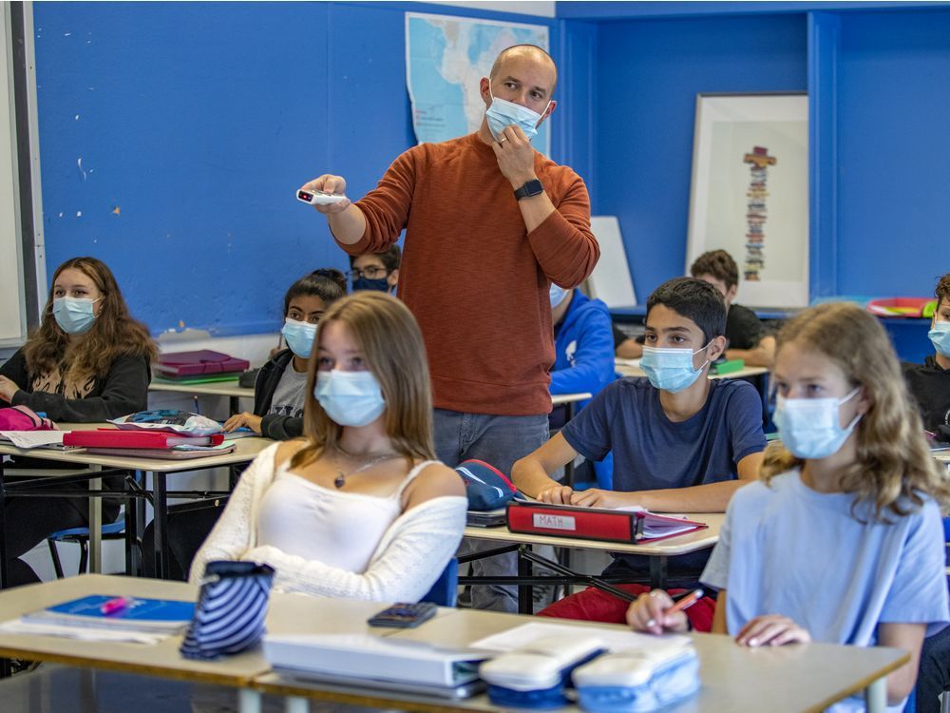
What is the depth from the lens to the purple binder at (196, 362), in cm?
508.6
